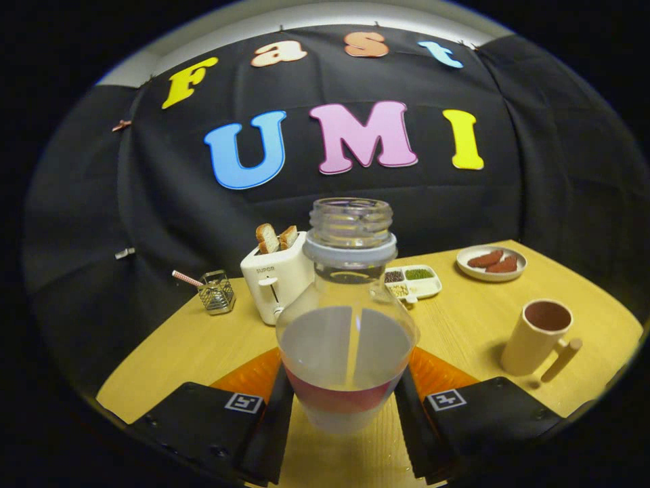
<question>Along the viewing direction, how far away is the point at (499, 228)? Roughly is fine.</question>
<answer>765 millimetres</answer>
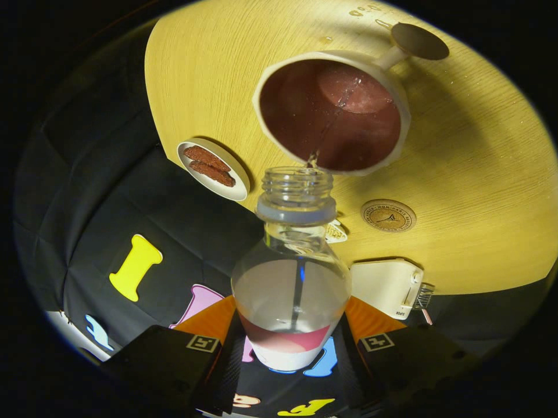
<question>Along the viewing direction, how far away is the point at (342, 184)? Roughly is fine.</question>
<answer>289 millimetres</answer>
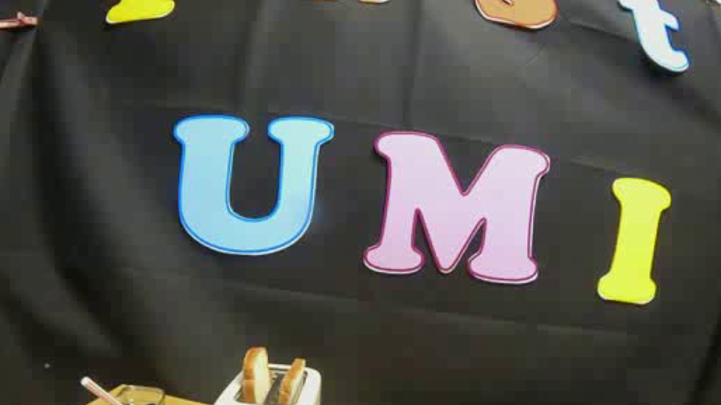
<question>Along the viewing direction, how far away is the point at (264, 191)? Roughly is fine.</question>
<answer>873 millimetres</answer>
